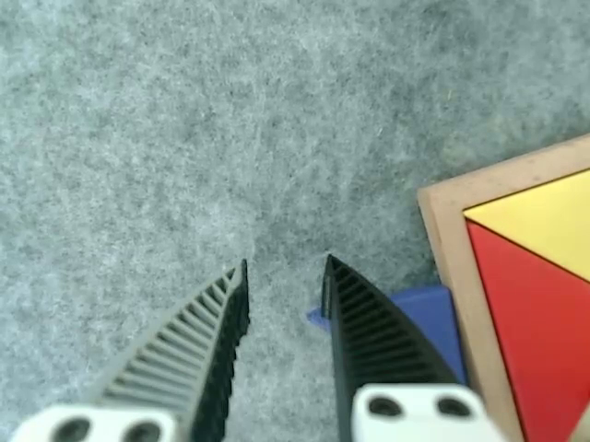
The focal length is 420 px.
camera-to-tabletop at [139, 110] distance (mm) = 135
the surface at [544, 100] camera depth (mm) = 140
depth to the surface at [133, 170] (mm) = 137
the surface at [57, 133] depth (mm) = 135
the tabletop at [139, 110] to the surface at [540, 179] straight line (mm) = 129
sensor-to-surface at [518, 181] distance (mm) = 131
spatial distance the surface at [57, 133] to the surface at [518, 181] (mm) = 147
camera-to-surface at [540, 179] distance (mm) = 131
